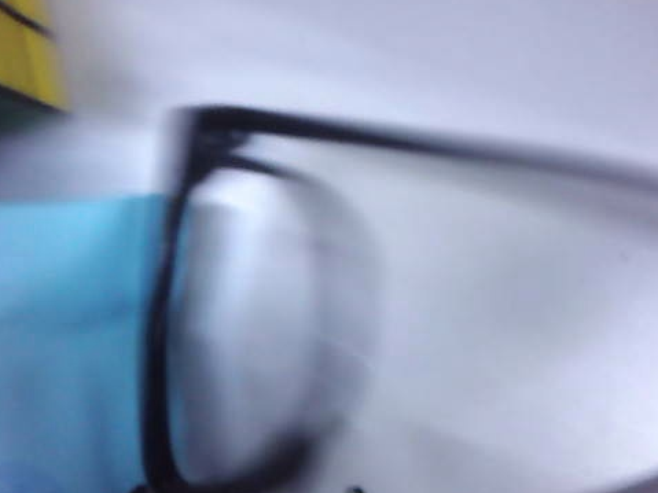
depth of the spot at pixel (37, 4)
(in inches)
That's 5.5 in.
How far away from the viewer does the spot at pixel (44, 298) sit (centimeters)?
I'd estimate 10.7 cm.
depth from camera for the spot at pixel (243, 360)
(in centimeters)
14.0 cm, roughly.
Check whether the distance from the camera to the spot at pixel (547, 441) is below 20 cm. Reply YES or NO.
YES
